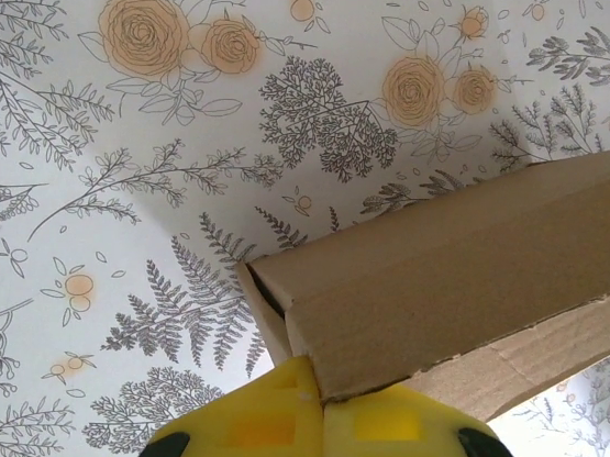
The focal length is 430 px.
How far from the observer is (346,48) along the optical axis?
0.762 feet

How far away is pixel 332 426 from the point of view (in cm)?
6.4

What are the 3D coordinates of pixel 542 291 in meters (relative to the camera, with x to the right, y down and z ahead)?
(0.054, 0.014, 0.094)

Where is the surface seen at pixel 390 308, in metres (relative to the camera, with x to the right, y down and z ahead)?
(0.020, 0.018, 0.098)

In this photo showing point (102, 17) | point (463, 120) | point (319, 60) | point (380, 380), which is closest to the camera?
point (380, 380)

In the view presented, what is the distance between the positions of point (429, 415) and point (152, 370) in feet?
0.69

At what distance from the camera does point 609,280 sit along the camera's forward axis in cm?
9.4

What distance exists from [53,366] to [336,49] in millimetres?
225

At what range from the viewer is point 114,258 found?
0.22 meters

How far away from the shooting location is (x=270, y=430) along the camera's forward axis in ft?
0.24

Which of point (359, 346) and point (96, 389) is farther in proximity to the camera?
point (96, 389)

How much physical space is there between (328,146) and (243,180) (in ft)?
0.17

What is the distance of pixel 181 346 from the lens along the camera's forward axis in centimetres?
24.2

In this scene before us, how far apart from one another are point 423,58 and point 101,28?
17.0 centimetres

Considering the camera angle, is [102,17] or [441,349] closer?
[441,349]

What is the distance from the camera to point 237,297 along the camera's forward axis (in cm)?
24.5

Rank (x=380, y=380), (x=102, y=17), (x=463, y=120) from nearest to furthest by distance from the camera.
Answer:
(x=380, y=380), (x=102, y=17), (x=463, y=120)

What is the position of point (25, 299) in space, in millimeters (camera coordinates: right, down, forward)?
(-139, 35, 216)

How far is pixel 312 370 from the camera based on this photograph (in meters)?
0.08

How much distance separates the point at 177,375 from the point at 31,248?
10.1cm

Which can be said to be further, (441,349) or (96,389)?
(96,389)

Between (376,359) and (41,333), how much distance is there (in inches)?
8.04

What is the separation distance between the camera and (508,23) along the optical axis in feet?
0.83
